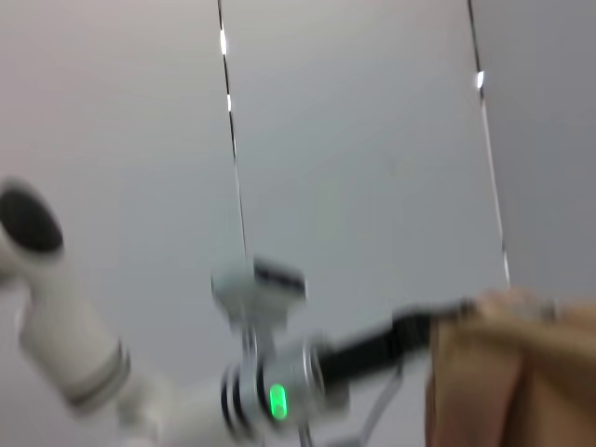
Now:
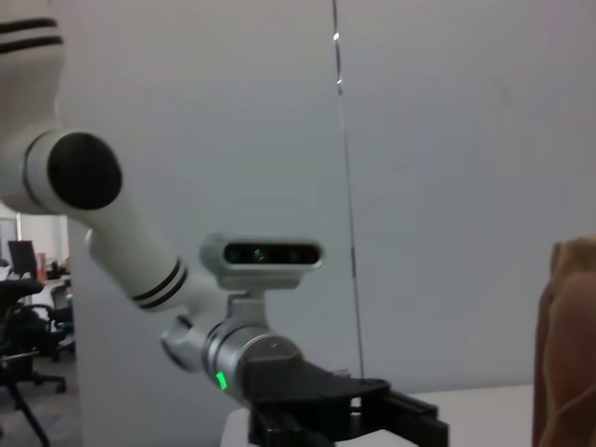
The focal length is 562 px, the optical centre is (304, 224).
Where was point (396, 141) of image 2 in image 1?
[290, 216]
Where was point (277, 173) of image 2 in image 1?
[173, 252]
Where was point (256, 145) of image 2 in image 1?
[150, 224]
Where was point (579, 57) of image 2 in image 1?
[452, 136]
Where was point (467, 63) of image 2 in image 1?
[352, 143]
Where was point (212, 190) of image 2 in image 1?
[103, 272]
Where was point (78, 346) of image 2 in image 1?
out of view
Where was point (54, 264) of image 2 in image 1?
out of view
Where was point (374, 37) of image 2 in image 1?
[265, 119]
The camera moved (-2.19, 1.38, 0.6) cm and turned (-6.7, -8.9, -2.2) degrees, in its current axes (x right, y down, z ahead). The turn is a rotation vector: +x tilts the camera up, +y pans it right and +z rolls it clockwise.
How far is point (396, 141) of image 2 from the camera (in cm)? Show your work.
Match in image 1: (290, 216)
Lens distortion: small
With the camera's turn undone = (290, 216) rotated by (6.7, 8.9, 2.2) degrees = (380, 151)
Shift in x = 380 − 396 = -16 px
Pixels from centre = 380 − 304 = 76 px
Depth = (focal length × move right − pixels from centre × move ahead) / shift = (562 × (-2.19) − 76 × 0.6) / (-16) = (-1230.78 − 45.6) / (-16) = -1276.38 / (-16) = 79.8 cm
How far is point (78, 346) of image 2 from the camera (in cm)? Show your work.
Match in image 1: out of view, so can't triangulate
Depth by eye ≈ 80.8 cm
